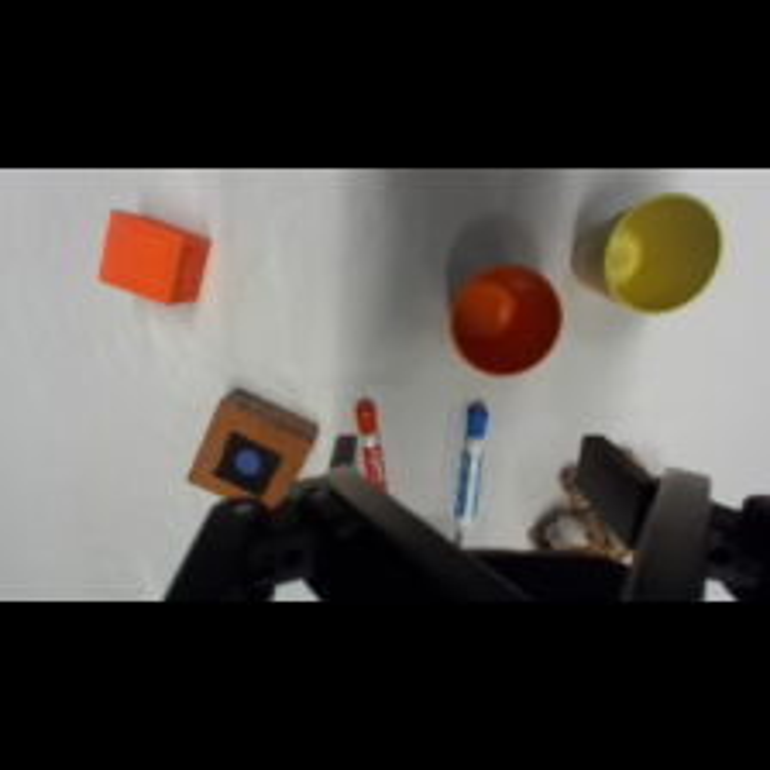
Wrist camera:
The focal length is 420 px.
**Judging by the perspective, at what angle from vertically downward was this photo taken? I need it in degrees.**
14 deg

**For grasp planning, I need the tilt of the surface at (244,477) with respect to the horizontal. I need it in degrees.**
1 deg

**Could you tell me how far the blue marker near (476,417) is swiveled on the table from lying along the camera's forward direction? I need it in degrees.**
1 deg

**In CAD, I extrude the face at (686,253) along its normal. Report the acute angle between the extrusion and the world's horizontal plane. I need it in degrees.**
9 deg

